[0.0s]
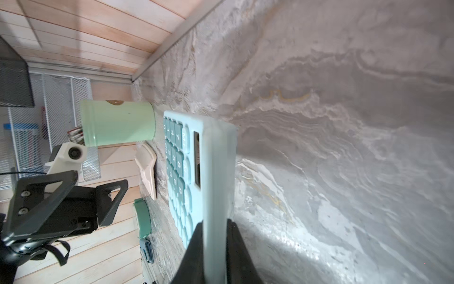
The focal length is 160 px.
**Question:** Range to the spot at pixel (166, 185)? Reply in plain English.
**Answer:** I'd estimate 0.43 meters.

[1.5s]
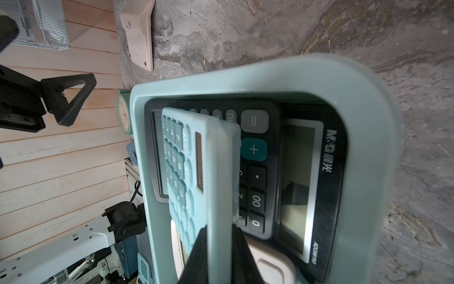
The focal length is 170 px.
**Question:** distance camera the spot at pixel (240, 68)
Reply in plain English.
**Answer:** It's about 0.08 meters away.

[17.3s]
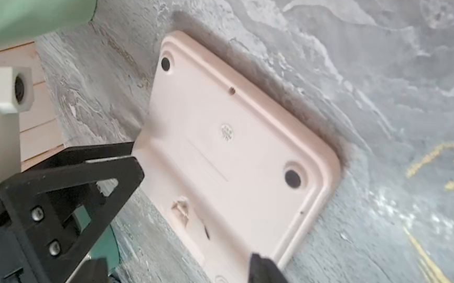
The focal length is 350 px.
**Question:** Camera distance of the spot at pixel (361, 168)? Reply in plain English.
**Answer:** Maybe 0.16 meters.

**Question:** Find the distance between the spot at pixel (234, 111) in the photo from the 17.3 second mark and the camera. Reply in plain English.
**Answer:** Estimated at 0.18 meters.

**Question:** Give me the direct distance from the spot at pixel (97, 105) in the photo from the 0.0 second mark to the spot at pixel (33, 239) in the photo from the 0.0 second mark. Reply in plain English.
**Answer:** I'd say 0.26 meters.

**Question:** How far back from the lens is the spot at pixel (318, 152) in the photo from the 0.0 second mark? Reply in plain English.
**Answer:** Depth: 0.13 meters.

